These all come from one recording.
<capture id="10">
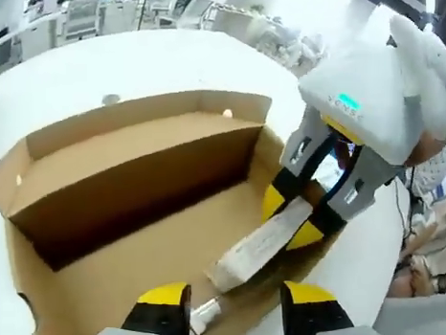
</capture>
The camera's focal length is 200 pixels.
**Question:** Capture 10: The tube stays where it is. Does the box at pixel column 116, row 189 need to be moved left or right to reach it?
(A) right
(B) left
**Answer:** A

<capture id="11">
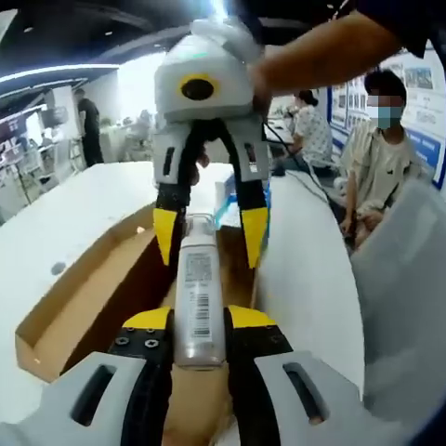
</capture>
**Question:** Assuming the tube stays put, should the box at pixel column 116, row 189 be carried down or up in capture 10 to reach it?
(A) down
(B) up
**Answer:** A

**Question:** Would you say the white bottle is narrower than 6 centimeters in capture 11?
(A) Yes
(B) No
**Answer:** A

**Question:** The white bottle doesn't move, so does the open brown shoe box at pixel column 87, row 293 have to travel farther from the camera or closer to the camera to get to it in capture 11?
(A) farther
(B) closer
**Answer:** B

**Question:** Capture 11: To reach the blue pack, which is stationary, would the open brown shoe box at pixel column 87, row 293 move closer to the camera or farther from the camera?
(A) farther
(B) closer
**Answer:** A

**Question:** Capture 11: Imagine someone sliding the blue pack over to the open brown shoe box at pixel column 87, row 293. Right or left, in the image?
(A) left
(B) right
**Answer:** A

